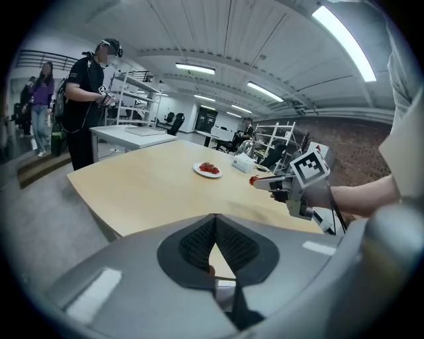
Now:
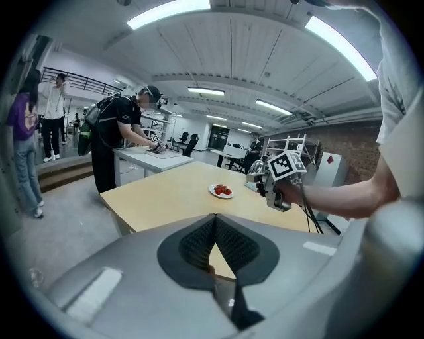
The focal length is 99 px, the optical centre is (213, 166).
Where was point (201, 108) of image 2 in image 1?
[189, 88]
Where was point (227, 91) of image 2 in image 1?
[218, 69]
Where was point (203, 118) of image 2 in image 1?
[190, 98]
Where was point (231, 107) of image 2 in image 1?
[221, 88]
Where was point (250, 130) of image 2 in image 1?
[239, 114]
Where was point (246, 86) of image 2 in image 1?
[238, 66]
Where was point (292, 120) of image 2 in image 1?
[282, 108]
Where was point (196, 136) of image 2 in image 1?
[182, 115]
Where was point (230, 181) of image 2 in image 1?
[217, 160]
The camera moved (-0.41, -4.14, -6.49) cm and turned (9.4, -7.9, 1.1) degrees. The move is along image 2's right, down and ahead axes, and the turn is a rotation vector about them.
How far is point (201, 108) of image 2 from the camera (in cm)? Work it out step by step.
In image 1: (189, 88)
Lens distortion: too large to triangulate
Estimated depth ≈ 474.4 cm
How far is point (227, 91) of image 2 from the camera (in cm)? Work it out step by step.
In image 1: (218, 69)
Lens distortion: too large to triangulate
Estimated depth ≈ 292.6 cm
